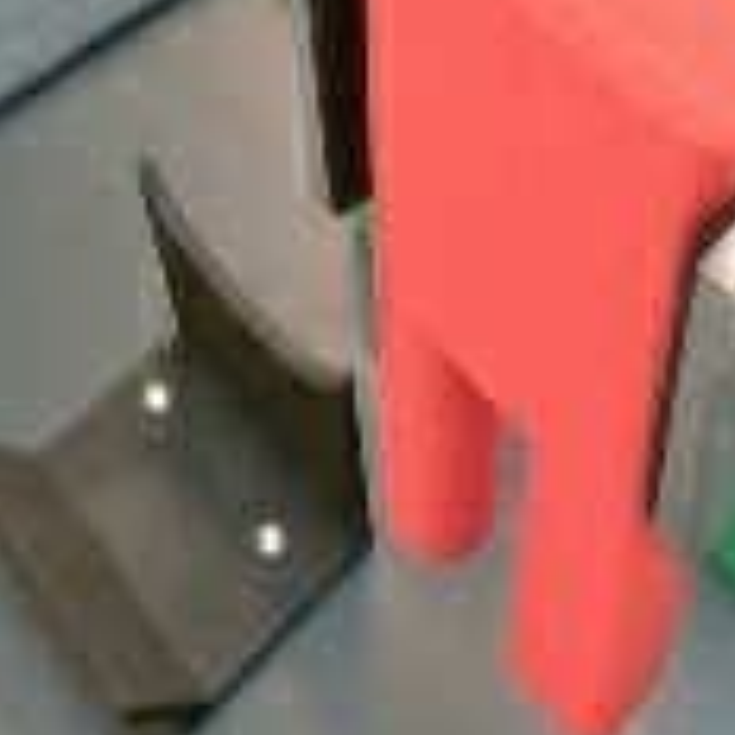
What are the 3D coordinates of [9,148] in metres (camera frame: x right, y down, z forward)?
(-0.178, -0.081, 0.528)

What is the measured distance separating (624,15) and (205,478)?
31.2 centimetres

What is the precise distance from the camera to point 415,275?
0.502 ft

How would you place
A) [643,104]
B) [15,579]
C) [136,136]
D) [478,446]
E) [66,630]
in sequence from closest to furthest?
[643,104] < [478,446] < [66,630] < [15,579] < [136,136]

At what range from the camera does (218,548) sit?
0.381m

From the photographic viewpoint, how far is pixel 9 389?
44.4cm

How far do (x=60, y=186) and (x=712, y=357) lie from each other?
0.450 m

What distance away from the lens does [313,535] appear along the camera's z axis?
1.244 ft

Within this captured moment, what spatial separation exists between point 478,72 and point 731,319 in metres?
0.041

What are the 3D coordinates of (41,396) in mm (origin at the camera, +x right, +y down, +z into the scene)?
(-138, 10, 440)

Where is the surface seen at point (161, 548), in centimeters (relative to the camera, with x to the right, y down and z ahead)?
(-7.7, 5.2, 38.3)

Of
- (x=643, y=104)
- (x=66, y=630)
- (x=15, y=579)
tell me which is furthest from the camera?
(x=15, y=579)

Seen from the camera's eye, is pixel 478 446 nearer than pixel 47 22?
Yes

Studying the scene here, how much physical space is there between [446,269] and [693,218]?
48 mm

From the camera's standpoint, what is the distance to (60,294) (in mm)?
471

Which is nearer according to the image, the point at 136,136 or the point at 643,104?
the point at 643,104

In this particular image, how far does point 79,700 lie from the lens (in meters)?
0.362

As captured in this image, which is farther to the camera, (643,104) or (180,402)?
(180,402)

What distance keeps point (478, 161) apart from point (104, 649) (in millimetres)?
248

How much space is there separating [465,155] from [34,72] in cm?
46.3

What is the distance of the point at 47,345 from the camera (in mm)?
455

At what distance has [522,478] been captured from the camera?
391mm

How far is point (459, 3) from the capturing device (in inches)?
4.76
